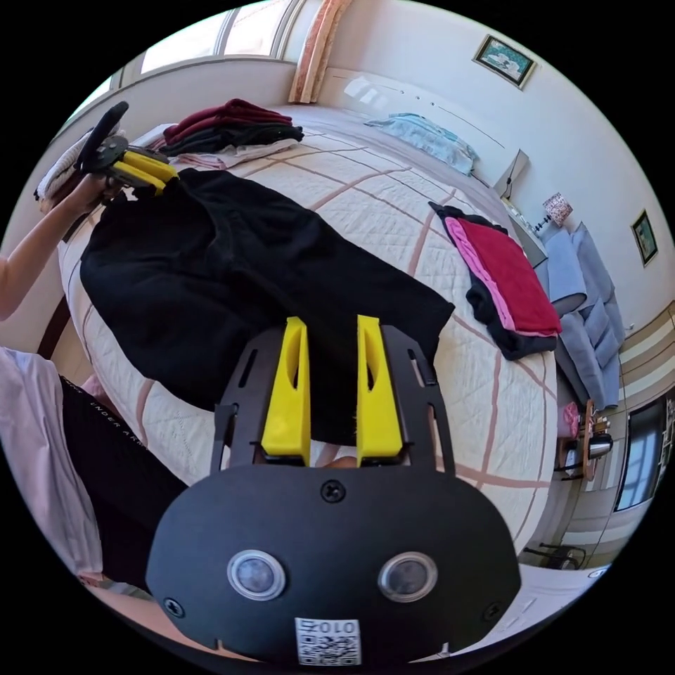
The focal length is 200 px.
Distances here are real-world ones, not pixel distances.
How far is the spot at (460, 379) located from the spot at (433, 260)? 22.1 cm
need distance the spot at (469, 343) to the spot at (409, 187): 50.9 cm
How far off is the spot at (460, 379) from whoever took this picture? 23.2 cm
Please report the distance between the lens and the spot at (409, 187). 45.9 cm
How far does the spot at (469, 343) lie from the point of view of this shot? 26.3 cm
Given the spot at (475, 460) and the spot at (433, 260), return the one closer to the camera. the spot at (475, 460)
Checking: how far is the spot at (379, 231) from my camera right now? 31.5 cm
